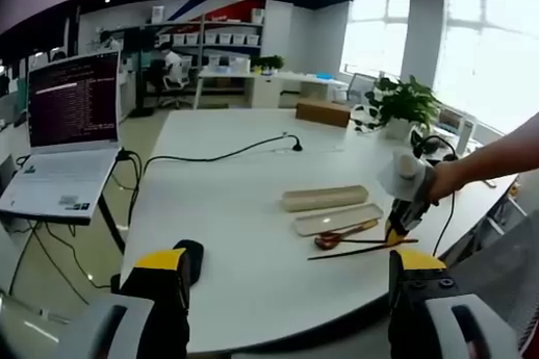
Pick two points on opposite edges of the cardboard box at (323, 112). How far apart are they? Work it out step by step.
Real span ≈ 30.4 cm
Endpoints: (296, 107), (349, 117)
Apparent span = √((349 − 296)² + (117 − 107)²) = 54 px
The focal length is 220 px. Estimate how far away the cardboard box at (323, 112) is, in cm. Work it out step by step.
Depth = focal length × real span / apparent span = 220 × 30.4 / 54 = 123.9 cm
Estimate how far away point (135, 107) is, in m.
3.684
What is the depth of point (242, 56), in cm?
541.0
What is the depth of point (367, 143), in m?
1.033
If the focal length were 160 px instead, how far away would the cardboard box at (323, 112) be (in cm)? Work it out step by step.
Depth = focal length × real span / apparent span = 160 × 30.4 / 54 = 90.1 cm
